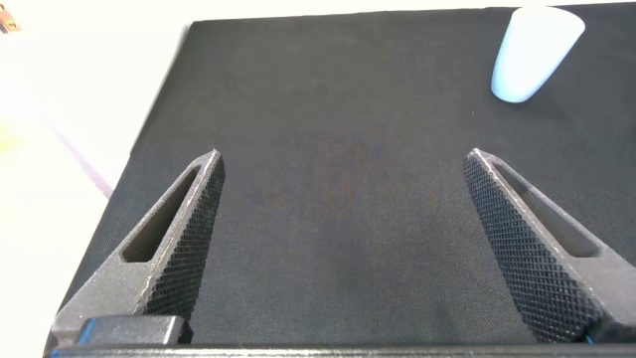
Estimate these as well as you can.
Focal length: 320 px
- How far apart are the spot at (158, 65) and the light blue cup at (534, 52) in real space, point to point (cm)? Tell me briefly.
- Around 56.8 cm, point to point.
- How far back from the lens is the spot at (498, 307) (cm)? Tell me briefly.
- Estimated at 28.0 cm.
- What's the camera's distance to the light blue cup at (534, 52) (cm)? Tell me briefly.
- About 37.3 cm from the camera.
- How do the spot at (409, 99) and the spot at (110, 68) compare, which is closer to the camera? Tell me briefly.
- That's the spot at (409, 99).
